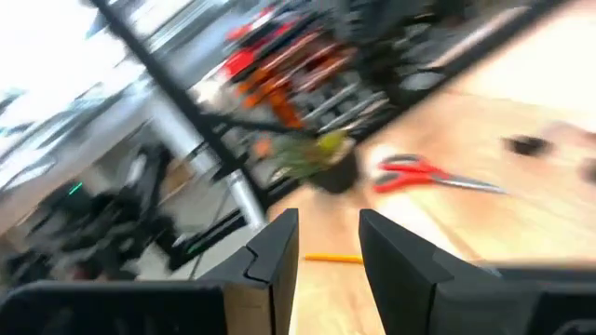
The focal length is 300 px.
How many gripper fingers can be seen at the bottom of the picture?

Two gripper fingers can be seen.

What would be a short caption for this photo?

Robot gripper over a wooden work table

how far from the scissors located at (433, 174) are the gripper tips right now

307 millimeters

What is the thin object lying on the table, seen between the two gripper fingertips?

It is a thin yellow-orange stick that looks like a pencil.

